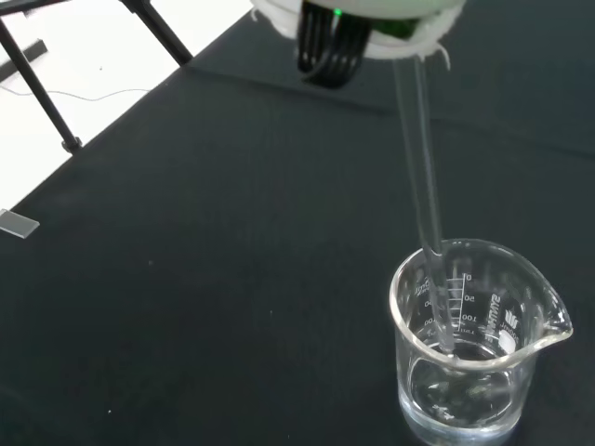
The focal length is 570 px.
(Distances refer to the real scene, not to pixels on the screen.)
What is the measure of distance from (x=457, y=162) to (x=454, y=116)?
59mm

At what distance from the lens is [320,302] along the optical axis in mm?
371

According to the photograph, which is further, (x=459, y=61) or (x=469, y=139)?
(x=459, y=61)

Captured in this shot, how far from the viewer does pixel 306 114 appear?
0.52 m

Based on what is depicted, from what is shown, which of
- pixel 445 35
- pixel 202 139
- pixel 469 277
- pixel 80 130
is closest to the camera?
pixel 469 277

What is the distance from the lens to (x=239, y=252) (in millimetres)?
412

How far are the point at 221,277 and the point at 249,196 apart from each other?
0.08 metres

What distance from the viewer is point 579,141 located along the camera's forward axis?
442 millimetres

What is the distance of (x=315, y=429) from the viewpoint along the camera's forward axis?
313 millimetres

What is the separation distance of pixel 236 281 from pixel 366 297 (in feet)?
0.30

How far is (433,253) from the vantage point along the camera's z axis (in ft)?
0.87

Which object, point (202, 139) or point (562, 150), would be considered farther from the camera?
point (202, 139)

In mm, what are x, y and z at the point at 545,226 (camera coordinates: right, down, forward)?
(166, 2, 389)

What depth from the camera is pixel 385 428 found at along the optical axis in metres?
0.31

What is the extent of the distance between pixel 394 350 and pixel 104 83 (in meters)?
2.00

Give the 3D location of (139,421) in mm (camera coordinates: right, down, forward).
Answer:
(-93, 114, 331)

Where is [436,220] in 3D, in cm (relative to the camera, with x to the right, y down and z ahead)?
(9.6, -0.2, 40.1)

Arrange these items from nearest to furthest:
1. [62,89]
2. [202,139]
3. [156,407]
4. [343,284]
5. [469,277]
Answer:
1. [469,277]
2. [156,407]
3. [343,284]
4. [202,139]
5. [62,89]

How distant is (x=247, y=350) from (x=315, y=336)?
4.3cm

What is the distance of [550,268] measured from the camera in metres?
0.36

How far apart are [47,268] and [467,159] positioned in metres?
0.33

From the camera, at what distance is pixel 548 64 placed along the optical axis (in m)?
0.52

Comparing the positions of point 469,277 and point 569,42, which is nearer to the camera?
point 469,277
